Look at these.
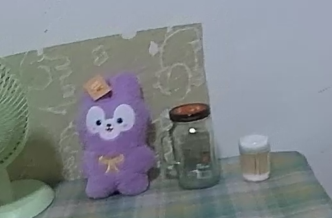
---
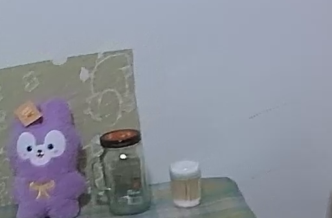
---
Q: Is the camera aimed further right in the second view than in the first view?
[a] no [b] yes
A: b
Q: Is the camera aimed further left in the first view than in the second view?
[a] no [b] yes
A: b
